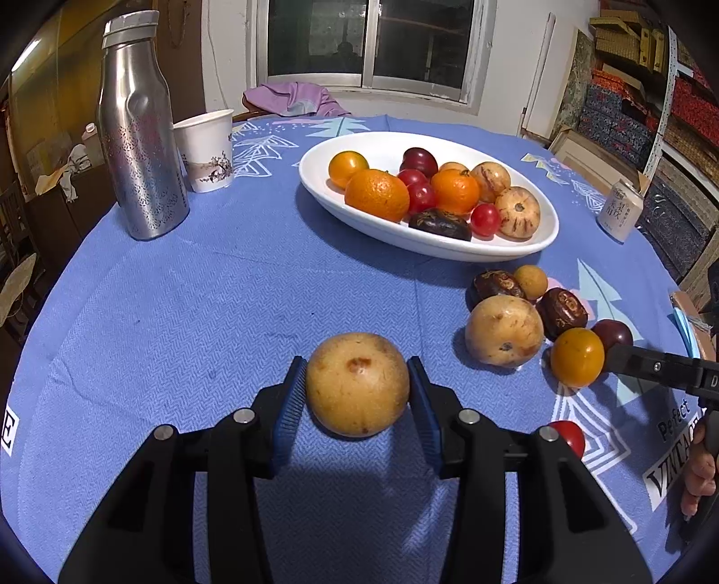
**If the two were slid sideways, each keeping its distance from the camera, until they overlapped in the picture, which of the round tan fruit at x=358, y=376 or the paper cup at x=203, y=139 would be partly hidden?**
The paper cup.

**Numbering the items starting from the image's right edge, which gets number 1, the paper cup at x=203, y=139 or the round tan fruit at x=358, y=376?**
The round tan fruit.

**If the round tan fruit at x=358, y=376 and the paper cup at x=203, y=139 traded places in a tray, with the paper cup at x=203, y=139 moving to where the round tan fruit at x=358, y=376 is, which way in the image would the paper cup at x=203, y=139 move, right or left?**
Right.

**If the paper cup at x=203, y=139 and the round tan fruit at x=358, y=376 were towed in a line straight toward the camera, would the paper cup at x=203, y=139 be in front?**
No.

